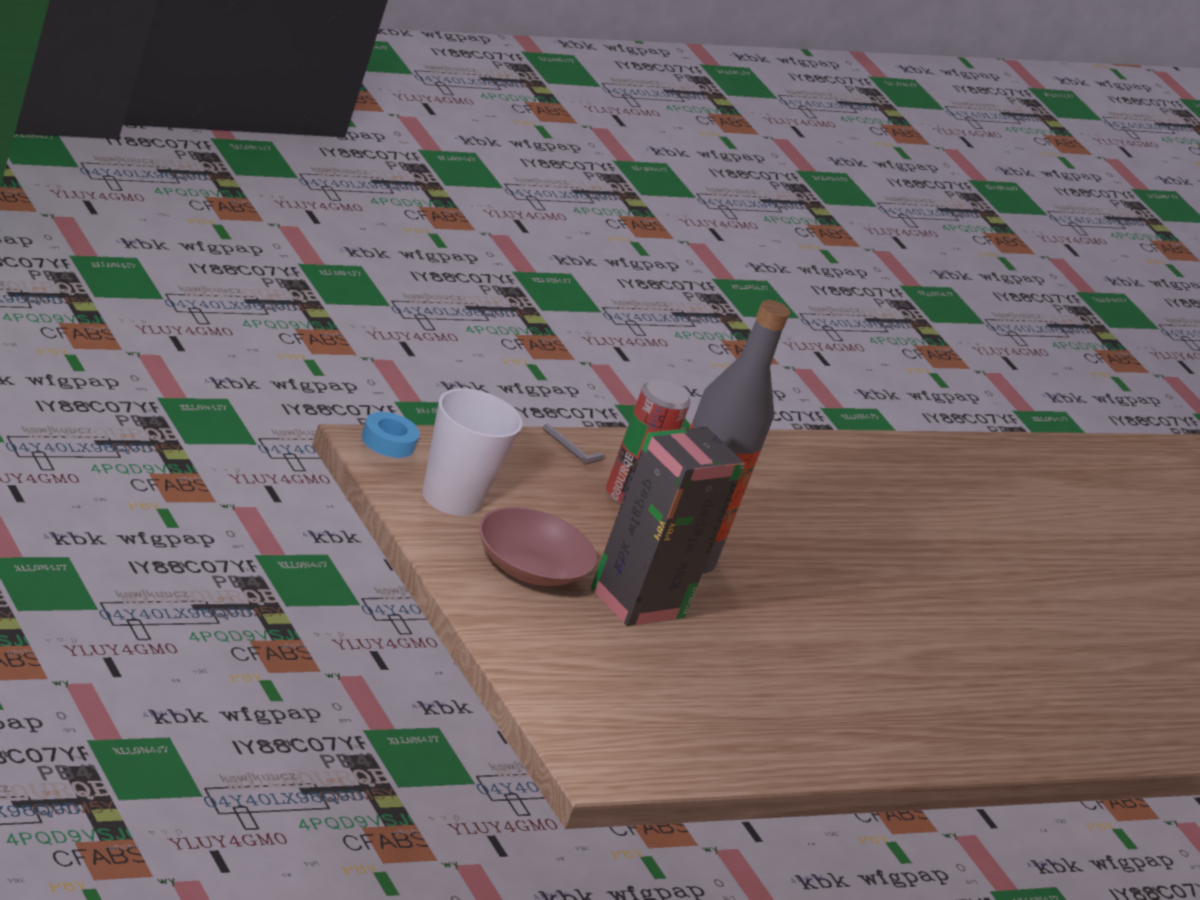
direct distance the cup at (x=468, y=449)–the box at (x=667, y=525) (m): 0.23
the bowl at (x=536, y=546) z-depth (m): 3.82
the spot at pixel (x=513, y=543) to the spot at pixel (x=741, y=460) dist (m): 0.26
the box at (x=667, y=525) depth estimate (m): 3.69
